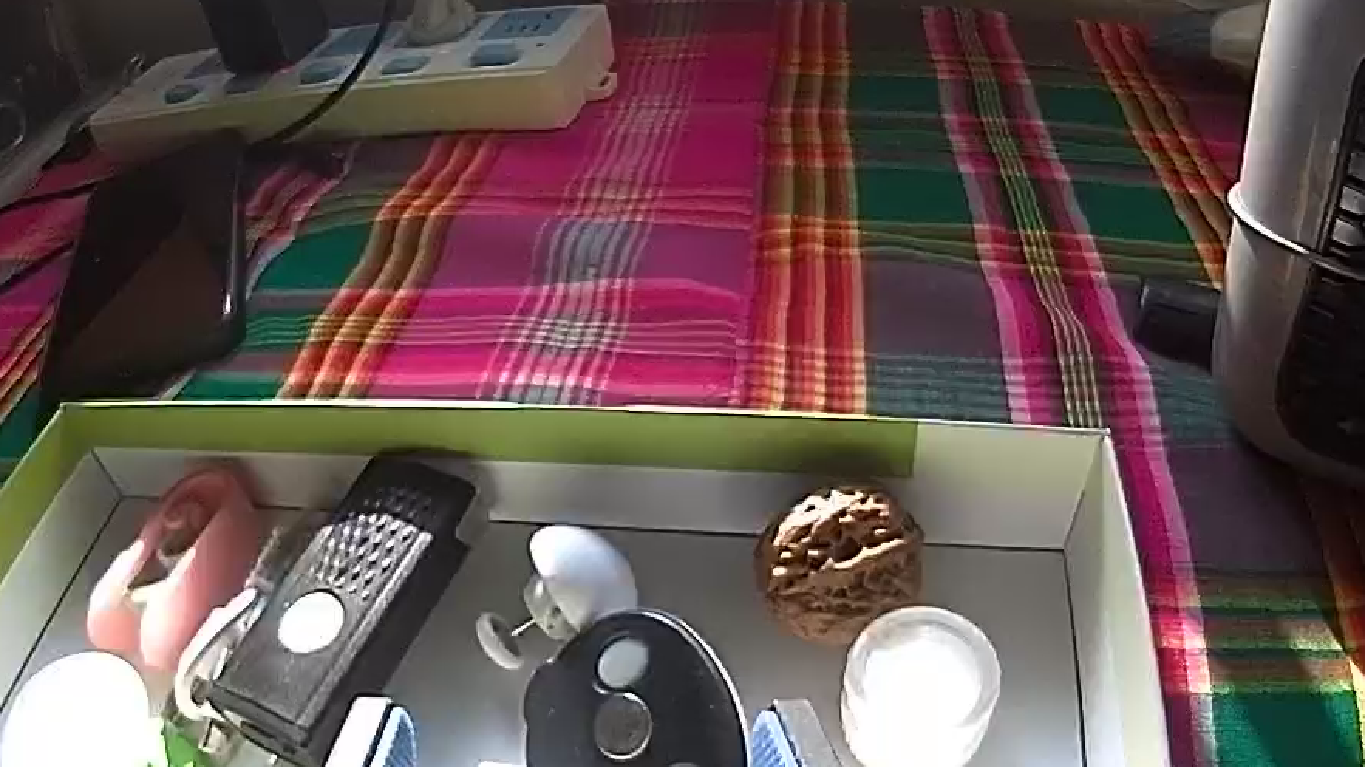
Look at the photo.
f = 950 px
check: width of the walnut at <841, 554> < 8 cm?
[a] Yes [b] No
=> [a]
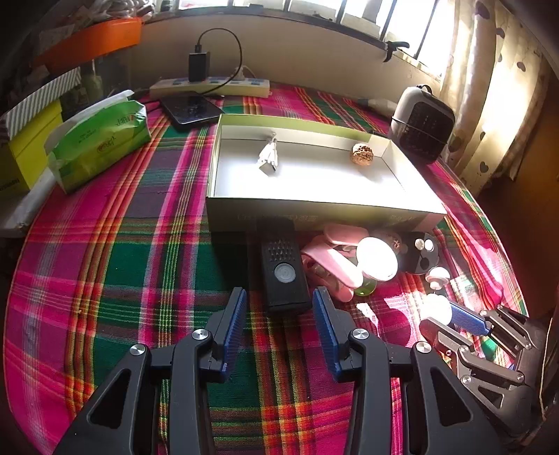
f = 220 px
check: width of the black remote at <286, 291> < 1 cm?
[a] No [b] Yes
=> [a]
